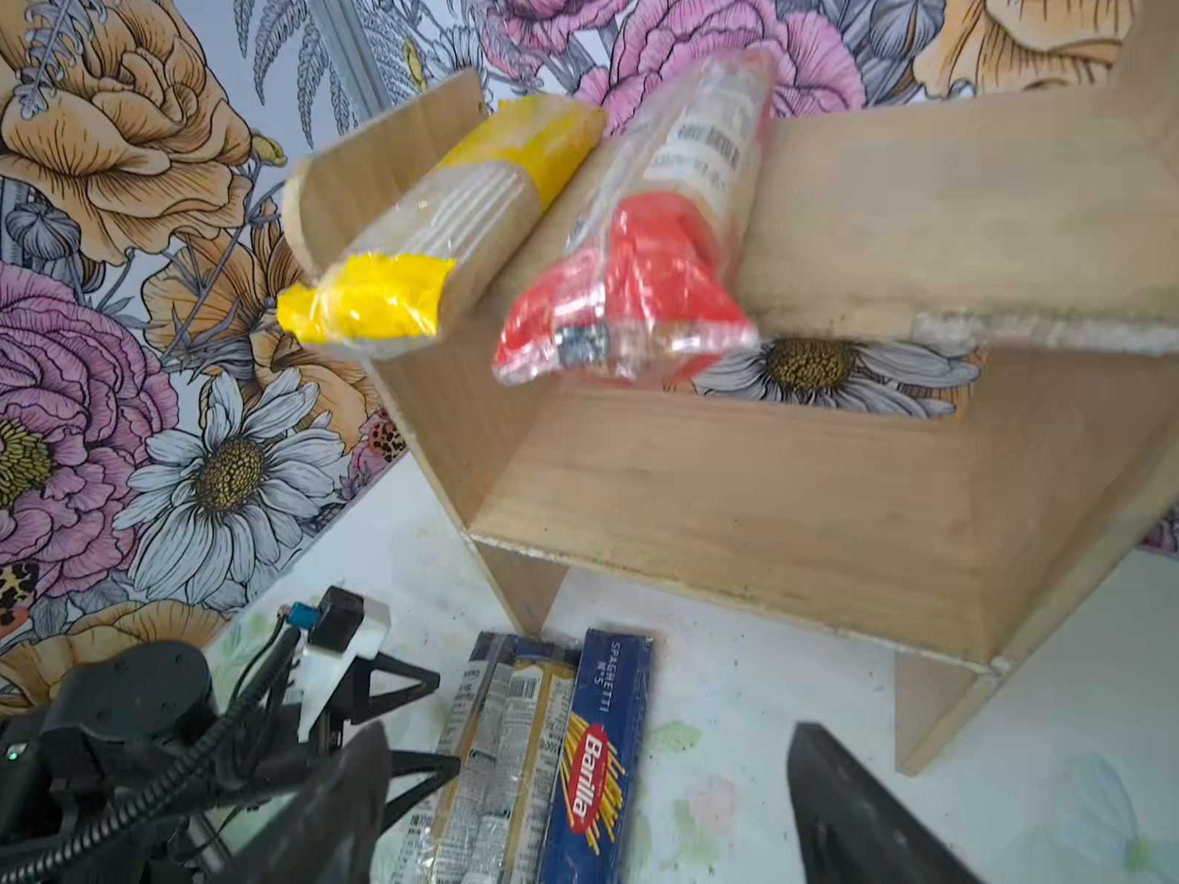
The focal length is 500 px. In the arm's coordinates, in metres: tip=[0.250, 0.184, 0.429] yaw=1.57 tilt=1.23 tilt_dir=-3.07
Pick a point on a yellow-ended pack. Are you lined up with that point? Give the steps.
Yellow-ended pack: pixel (424, 259)
Spot straight below the gripper: below the image
Offset right in the image ~ -0.059 m
Offset up in the image ~ 0.162 m
Image right, in the arm's axes = (cos(yaw), sin(yaw)) = (cos(1.57), sin(1.57)) = (0.001, 1.000)
Image up, in the arm's axes = (-sin(yaw), cos(yaw)) = (-1.000, 0.001)
Move = offset right * image right + offset up * image up = -0.059 * (0.001, 1.000) + 0.162 * (-1.000, 0.001) = (-0.162, -0.059) m
New position = tip + move = (0.250, 0.184) + (-0.162, -0.059) = (0.088, 0.125) m
Length of the move = sqrt((-0.162)**2 + (-0.059)**2) = 0.172 m
Lined up (within 0.02 m)? 0.172 >= 0.02, so no
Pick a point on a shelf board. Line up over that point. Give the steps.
Shelf board: pixel (792, 510)
Spot straight below the gripper: below the image
Offset right in the image ~ 0.119 m
Offset up in the image ~ 0.210 m
Image right, in the arm's axes = (cos(yaw), sin(yaw)) = (cos(1.57), sin(1.57)) = (0.001, 1.000)
Image up, in the arm's axes = (-sin(yaw), cos(yaw)) = (-1.000, 0.001)
Move = offset right * image right + offset up * image up = 0.119 * (0.001, 1.000) + 0.210 * (-1.000, 0.001) = (-0.210, 0.119) m
New position = tip + move = (0.250, 0.184) + (-0.210, 0.119) = (0.040, 0.303) m
Length of the move = sqrt((-0.210)**2 + 0.119**2) = 0.241 m
Lined up before moving (within 0.02 m)? 0.241 >= 0.02, so no
